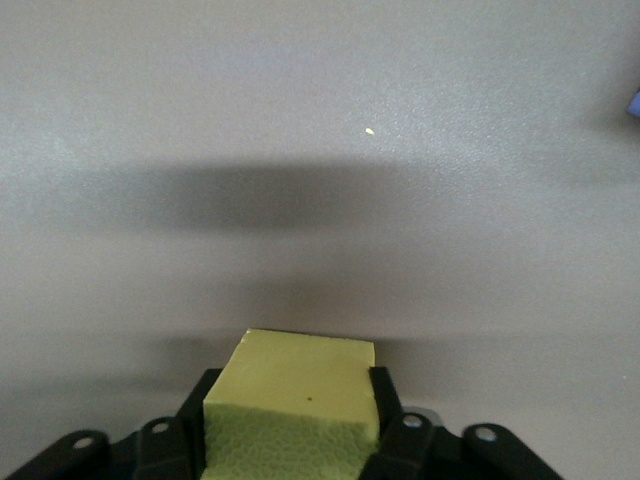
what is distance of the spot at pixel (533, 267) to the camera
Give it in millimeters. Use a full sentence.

The camera is separated from the spot at pixel (533, 267) by 167 mm.

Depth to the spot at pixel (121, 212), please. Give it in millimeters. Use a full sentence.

The estimated depth of the spot at pixel (121, 212) from the camera is 177 mm.

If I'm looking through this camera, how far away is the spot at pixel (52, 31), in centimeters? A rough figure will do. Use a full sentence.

From the viewpoint of this photo, the spot at pixel (52, 31) is 16 cm away.

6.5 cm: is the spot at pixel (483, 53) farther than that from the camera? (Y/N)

Y

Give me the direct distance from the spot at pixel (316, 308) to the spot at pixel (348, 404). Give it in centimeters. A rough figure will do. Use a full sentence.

The spot at pixel (316, 308) and the spot at pixel (348, 404) sit about 6 cm from each other.

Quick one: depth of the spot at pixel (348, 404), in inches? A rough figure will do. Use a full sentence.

The spot at pixel (348, 404) has a depth from the camera of 5 in.

